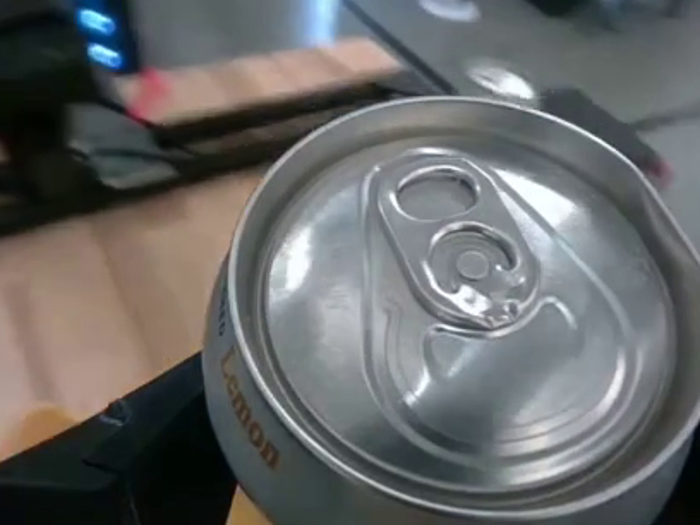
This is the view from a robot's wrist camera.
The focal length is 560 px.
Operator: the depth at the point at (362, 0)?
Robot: Roughly 2.928 m.
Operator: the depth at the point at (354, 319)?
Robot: Roughly 0.064 m.
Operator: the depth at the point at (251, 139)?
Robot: Roughly 0.525 m.
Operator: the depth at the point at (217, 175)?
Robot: Roughly 0.503 m.
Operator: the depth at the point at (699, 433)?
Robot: Roughly 0.070 m.
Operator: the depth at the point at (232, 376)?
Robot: Roughly 0.066 m.
